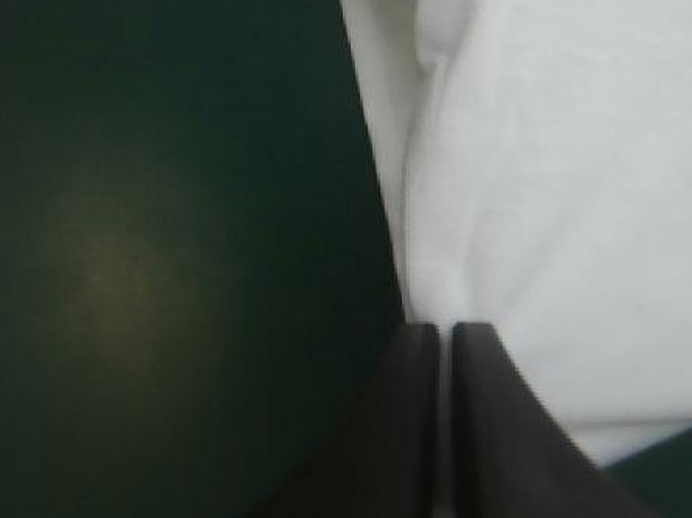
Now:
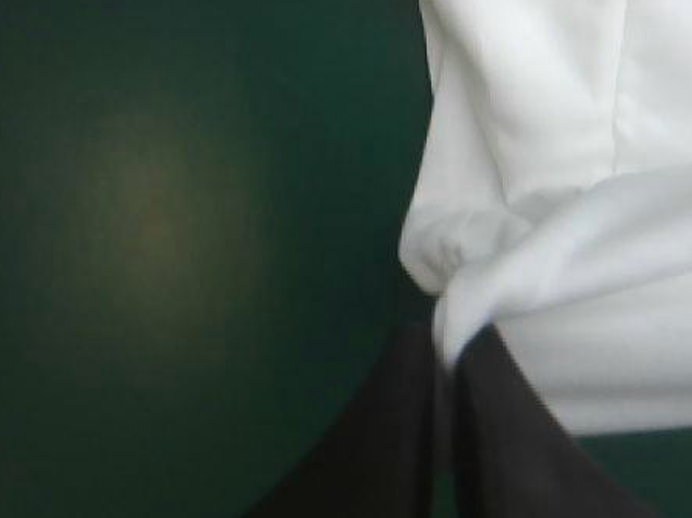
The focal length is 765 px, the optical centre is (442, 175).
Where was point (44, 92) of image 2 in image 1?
out of view
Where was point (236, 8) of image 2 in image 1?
out of view
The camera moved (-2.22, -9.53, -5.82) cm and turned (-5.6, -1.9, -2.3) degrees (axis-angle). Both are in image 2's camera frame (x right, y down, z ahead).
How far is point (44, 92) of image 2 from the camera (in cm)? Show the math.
Match in image 1: out of view, so can't triangulate
Estimated depth: about 23.5 cm
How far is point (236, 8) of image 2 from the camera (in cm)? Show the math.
Match in image 1: out of view, so can't triangulate
Estimated depth: about 23.2 cm
